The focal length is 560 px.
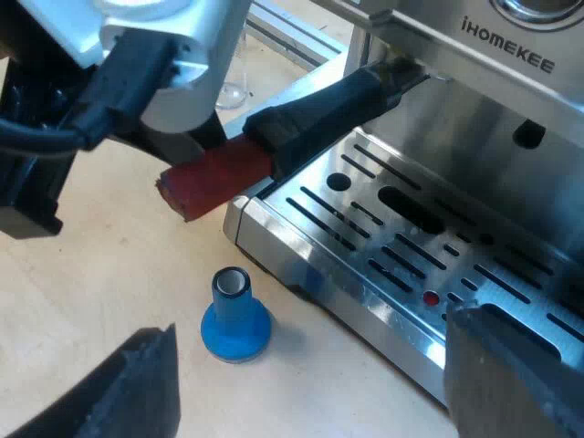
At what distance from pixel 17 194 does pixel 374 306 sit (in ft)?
0.80

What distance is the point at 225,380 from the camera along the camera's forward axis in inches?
15.31

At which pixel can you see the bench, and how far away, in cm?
[91,301], 42.3 cm

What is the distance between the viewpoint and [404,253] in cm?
38.9

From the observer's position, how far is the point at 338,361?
400mm

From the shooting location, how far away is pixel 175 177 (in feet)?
0.74

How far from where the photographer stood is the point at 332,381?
39.0 centimetres

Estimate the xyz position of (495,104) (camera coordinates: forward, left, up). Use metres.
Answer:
(0.363, -0.126, 0.081)

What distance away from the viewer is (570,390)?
3.12 inches

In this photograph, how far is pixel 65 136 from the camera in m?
0.12

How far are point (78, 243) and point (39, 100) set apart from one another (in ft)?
0.92

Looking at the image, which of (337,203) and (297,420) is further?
(337,203)

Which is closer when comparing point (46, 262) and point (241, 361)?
point (241, 361)

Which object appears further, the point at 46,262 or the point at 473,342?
the point at 46,262

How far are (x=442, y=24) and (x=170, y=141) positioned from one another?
0.12m

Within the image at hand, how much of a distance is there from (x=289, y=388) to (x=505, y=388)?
31.1 centimetres

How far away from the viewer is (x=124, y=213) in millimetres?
477

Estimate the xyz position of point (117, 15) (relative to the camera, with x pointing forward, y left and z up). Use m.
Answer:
(0.147, 0.048, 0.056)
